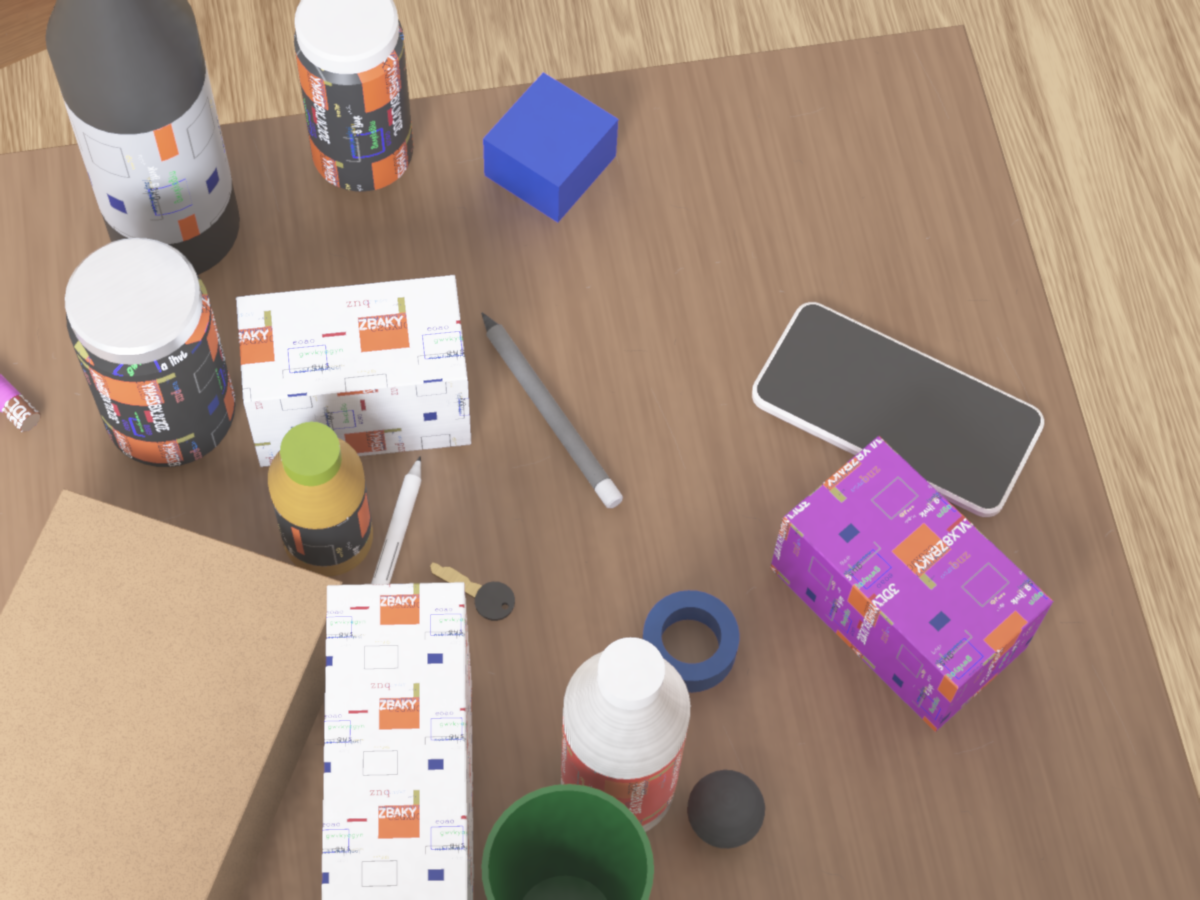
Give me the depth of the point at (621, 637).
roughly 119.4 cm

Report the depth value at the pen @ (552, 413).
roughly 123.9 cm

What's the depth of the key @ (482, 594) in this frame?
roughly 119.9 cm

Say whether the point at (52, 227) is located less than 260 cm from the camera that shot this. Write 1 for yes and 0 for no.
1

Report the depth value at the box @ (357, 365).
roughly 116.9 cm

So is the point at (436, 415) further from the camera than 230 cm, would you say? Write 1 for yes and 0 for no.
0

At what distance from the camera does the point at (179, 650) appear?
roughly 110.8 cm

